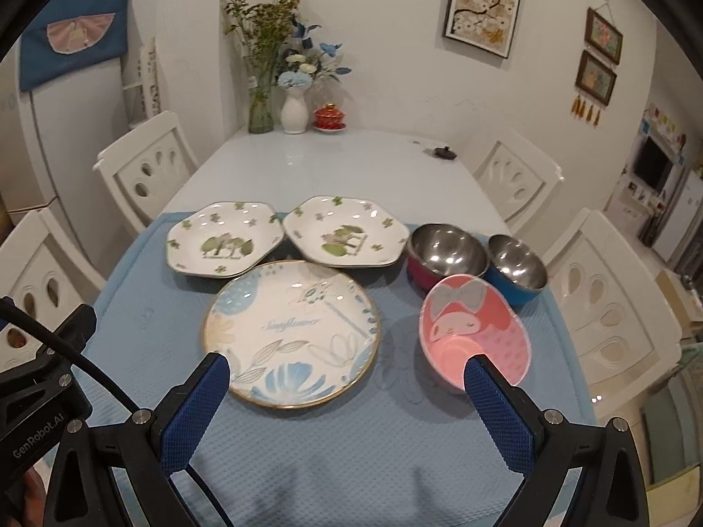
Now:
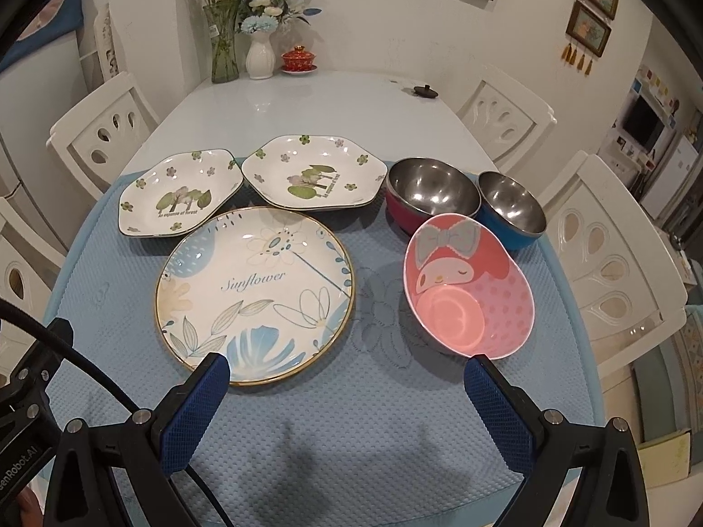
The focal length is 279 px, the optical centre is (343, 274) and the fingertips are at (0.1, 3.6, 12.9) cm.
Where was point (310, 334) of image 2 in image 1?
[339, 371]
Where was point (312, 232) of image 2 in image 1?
[343, 286]
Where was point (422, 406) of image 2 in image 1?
[431, 436]
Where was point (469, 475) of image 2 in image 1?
[472, 496]
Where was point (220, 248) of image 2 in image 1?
[263, 293]
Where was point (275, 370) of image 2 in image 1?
[307, 398]
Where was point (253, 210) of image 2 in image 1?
[293, 263]
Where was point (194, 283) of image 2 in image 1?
[238, 320]
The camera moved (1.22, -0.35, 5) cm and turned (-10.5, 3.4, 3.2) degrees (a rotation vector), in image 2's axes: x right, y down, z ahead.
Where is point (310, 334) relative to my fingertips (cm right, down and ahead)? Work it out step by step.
Match in image 1: (339, 371)
Lens distortion: small
Without the rotation = (339, 371) rotated by (10.5, -3.4, -3.2) degrees = (327, 317)
Parallax in x = 327 - 310 = 17 px
Pixels from centre = 327 - 343 = -16 px
Depth = (focal length * move right - pixels from centre * move ahead) / parallax = (279 * 1.22 - (-16) * 5) / 17 = (340.38 - (-80)) / 17 = 420.38 / 17 = 24.7 cm
Right of the camera = (x - centre x) * depth / focal length = (310 - 343) * 24.7 / 279 = -2.9 cm
Down from the camera = (y - centre y) * depth / focal length = (334 - 274) * 24.7 / 279 = 5.3 cm
From the fingertips = (right, down, depth) - fingertips = (-2.9, 5.3, 24.7) - (0.1, 3.6, 12.9) = (-3.0, 1.7, 11.8) cm
Between the fingers? no
